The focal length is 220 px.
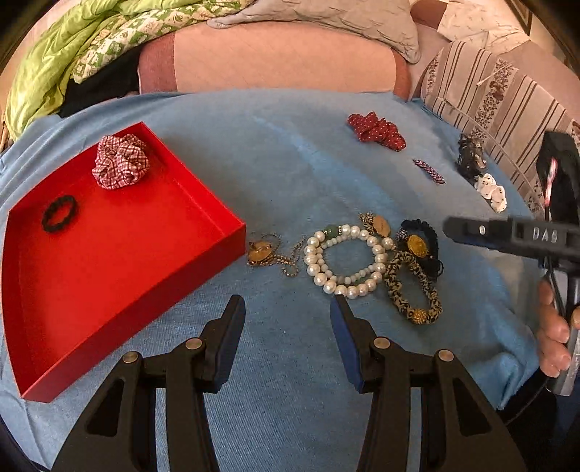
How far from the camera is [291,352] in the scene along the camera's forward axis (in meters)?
0.13

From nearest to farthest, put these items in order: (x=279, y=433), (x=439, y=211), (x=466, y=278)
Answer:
(x=279, y=433) < (x=466, y=278) < (x=439, y=211)

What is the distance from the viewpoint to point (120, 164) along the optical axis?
0.553 ft

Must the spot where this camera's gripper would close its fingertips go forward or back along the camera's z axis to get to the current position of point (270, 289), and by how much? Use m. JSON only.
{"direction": "forward", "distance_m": 0.029}

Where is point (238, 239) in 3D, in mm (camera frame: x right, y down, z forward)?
(-34, -2, 151)

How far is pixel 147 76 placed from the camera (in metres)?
0.34

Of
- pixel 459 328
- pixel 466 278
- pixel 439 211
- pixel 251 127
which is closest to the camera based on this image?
pixel 459 328

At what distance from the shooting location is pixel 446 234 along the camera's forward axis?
155 mm

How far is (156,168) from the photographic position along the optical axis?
0.698ft

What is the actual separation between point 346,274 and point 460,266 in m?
0.15

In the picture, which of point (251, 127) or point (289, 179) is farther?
point (251, 127)

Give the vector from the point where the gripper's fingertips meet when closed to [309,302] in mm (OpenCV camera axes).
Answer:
(15, 8, 26)

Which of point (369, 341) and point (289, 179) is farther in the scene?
point (289, 179)

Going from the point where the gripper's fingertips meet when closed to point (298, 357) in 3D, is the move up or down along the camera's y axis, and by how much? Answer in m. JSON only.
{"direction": "down", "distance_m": 0.040}

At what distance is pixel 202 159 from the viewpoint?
23.6 centimetres

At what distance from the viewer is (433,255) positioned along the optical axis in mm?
185

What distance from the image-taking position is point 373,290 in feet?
0.55

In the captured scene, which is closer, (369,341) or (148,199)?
(369,341)

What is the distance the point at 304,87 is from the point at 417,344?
1.928 ft

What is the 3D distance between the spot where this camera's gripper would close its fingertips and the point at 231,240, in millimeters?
54

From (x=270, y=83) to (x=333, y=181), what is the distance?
390mm

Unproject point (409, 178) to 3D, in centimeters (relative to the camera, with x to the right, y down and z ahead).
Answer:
(17.4, -9.2, 27.7)

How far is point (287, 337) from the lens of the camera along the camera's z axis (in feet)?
0.46

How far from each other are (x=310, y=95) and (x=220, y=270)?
0.45 metres

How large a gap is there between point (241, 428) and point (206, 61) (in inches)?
23.76

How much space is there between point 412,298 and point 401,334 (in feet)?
0.12

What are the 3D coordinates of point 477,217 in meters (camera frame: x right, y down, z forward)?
(0.302, -0.040, 0.258)
